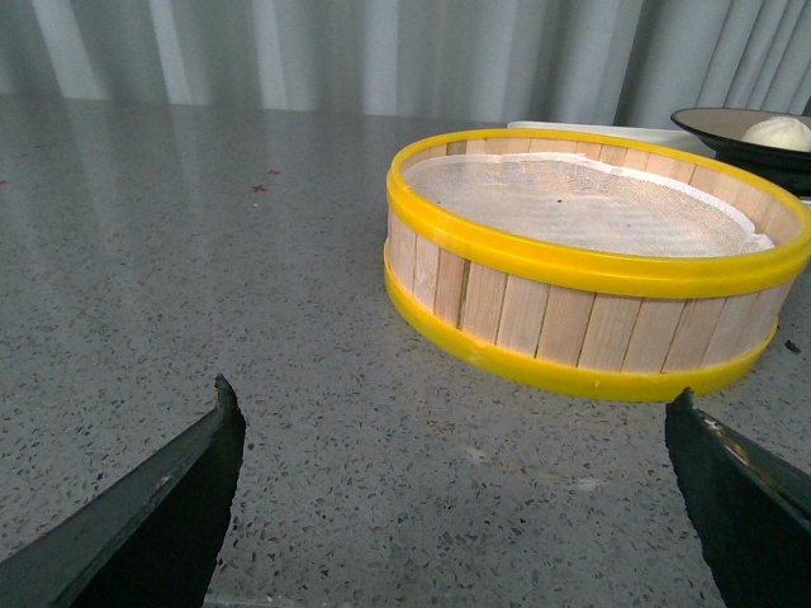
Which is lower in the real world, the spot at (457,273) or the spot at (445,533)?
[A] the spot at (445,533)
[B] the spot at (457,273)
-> [A] the spot at (445,533)
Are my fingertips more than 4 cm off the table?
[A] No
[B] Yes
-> [B] Yes
